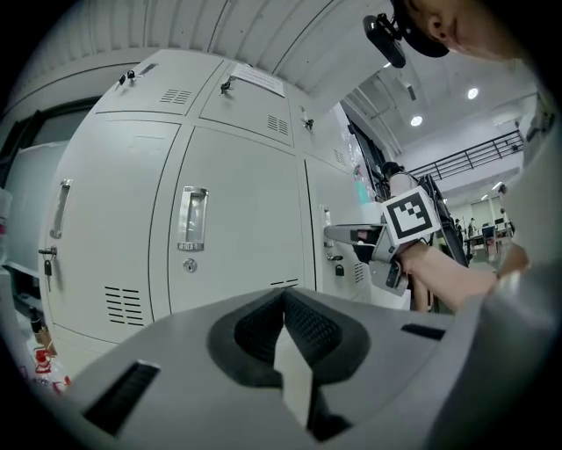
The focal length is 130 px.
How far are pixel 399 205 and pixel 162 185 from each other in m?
0.375

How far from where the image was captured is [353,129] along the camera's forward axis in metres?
1.919

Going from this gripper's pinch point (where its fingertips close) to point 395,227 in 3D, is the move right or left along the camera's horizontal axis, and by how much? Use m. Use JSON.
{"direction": "right", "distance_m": 0.156}

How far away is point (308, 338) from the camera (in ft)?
0.240

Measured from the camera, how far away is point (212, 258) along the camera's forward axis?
0.197 meters

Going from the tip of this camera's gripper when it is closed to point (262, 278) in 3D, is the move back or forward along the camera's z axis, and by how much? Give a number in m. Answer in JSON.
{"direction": "forward", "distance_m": 0.123}

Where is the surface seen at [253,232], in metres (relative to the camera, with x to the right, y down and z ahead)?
(-0.053, 0.014, 0.243)

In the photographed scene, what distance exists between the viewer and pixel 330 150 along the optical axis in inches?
18.16

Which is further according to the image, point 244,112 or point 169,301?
point 244,112

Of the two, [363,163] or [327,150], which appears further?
[363,163]

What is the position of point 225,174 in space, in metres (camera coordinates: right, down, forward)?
(-0.109, -0.097, 0.235)

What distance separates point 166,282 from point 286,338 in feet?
0.809

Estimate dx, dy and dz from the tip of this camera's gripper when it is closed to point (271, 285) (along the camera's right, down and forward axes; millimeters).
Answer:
(-27, 61, 129)

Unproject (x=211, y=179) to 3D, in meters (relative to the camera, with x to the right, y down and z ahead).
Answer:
(-0.130, -0.083, 0.219)

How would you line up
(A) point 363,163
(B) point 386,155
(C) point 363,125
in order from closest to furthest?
1. (A) point 363,163
2. (C) point 363,125
3. (B) point 386,155

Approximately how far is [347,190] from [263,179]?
0.335 meters

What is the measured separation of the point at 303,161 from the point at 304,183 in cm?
7.6

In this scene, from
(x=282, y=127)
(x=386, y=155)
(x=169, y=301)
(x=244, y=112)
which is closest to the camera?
(x=169, y=301)

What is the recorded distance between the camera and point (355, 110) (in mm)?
2993

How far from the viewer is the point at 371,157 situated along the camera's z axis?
142.69 inches

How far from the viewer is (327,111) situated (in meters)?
0.577

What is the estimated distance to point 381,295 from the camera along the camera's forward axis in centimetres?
40.2

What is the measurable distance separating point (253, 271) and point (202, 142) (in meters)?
0.272

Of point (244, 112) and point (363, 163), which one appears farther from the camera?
point (363, 163)

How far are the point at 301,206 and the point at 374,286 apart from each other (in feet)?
1.426

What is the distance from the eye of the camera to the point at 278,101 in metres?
0.370

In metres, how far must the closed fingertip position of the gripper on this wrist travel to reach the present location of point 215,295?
0.151
